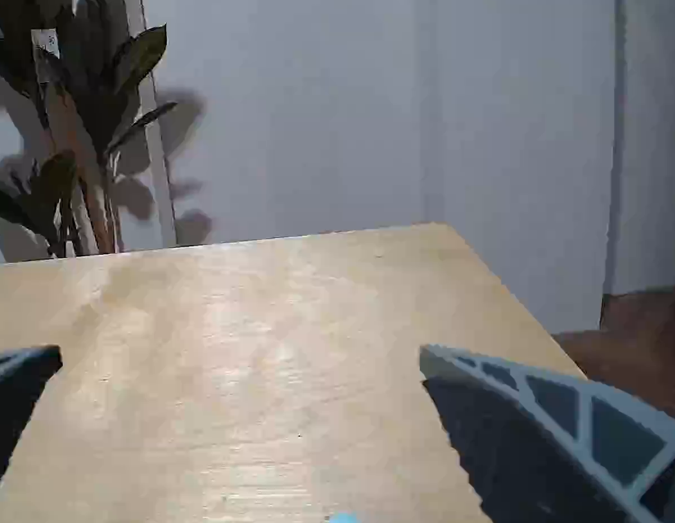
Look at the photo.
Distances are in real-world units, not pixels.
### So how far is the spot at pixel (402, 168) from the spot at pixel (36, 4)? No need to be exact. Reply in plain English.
Around 113cm.

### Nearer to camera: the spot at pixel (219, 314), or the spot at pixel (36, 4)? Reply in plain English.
The spot at pixel (219, 314) is closer to the camera.

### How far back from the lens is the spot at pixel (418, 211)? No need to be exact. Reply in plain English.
The camera is 178cm from the spot at pixel (418, 211).

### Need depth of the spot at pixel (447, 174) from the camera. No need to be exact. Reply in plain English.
Maybe 155cm.

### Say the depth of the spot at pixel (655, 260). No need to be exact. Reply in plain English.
195cm from the camera.

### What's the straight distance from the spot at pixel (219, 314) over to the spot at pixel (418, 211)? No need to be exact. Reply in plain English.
~143cm

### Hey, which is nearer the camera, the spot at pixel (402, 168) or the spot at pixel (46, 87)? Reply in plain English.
The spot at pixel (46, 87), I think.

